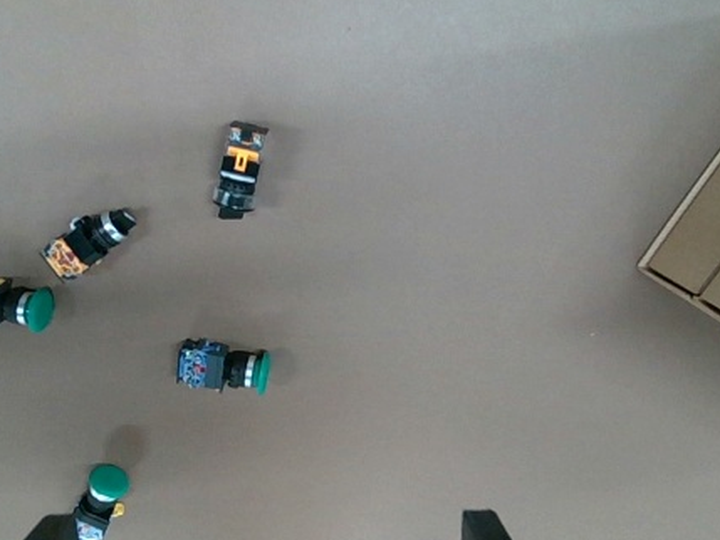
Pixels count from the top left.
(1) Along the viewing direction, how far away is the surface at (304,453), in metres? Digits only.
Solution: 0.616
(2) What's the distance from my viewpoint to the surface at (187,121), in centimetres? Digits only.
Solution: 51.9
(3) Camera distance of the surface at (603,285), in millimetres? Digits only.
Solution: 580
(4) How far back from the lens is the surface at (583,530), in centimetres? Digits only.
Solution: 65.8
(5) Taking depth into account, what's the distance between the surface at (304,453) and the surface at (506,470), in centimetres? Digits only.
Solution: 19.5
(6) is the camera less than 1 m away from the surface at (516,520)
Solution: Yep.
